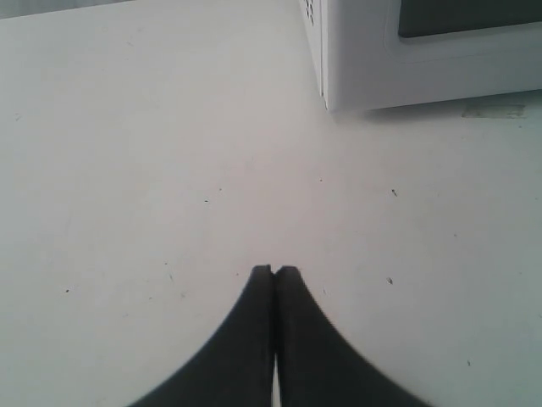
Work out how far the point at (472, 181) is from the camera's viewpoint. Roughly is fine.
31 cm

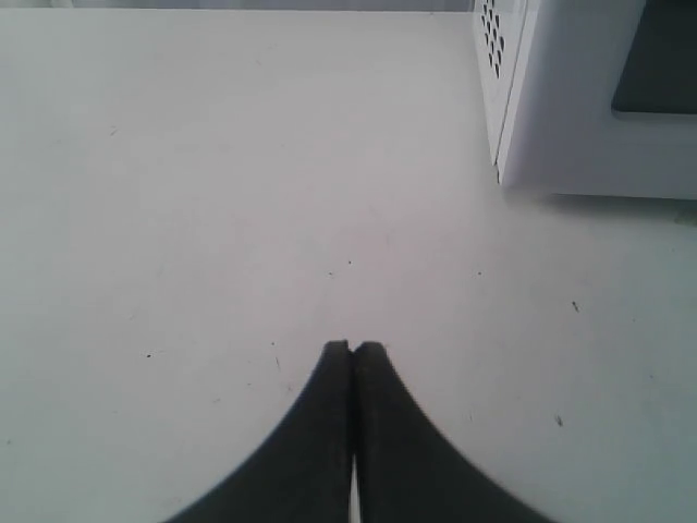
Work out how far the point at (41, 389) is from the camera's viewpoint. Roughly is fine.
27 cm

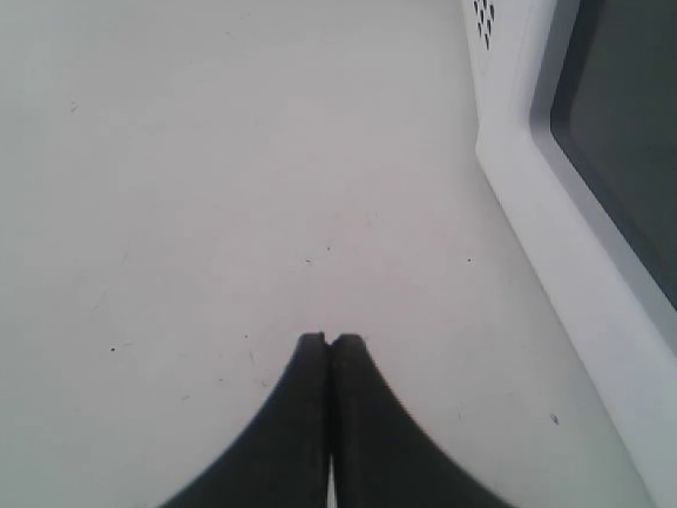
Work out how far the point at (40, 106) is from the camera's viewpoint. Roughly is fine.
45 cm

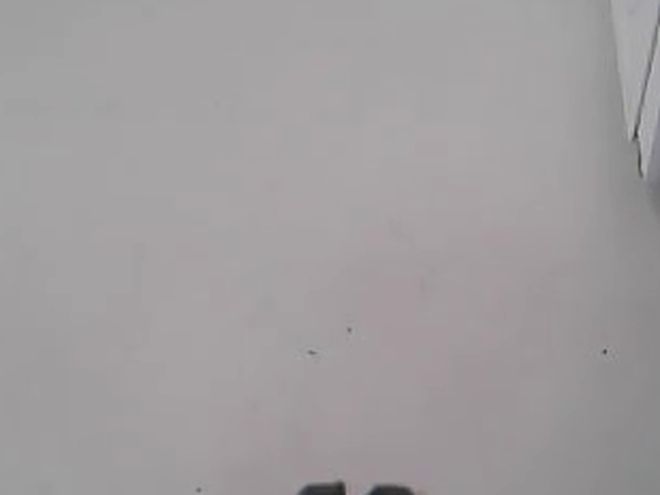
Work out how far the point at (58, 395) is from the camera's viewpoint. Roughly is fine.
31 cm

